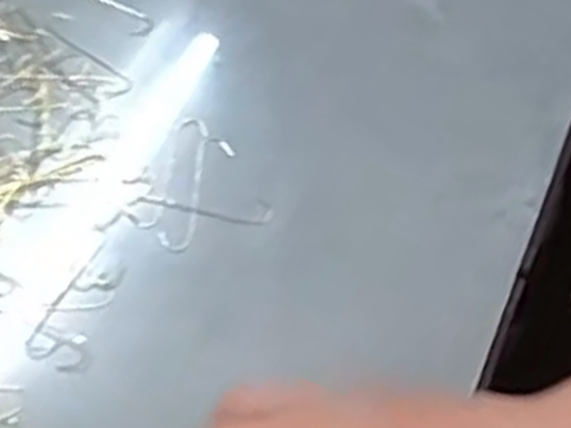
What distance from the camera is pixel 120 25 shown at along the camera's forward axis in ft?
1.738

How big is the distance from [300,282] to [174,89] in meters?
0.121

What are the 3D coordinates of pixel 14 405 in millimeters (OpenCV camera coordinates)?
(-103, 72, 405)

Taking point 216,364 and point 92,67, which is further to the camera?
point 92,67

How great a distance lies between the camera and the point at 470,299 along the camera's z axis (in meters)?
0.449

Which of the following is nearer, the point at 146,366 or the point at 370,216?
the point at 146,366

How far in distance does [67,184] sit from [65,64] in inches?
2.89

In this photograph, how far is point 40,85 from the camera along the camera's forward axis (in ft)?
1.640

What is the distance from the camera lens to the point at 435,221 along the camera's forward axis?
467 mm

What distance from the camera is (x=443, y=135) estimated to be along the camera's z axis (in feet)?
1.610

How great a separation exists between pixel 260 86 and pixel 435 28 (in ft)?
0.333

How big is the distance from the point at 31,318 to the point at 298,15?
0.213 metres

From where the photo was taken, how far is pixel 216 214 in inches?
18.11

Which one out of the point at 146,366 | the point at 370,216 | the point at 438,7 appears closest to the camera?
the point at 146,366

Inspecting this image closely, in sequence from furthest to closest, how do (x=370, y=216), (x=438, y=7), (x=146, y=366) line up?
(x=438, y=7)
(x=370, y=216)
(x=146, y=366)

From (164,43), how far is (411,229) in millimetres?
158

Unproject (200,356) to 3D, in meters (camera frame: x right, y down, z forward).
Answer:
(-0.034, 0.057, 0.423)

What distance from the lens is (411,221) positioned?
1.525 feet

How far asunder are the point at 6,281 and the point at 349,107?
0.180 m

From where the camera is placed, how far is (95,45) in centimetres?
52.0

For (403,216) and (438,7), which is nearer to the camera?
(403,216)

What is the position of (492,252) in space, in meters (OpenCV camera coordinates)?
(0.091, 0.017, 0.460)

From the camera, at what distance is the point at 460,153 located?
1.596 ft
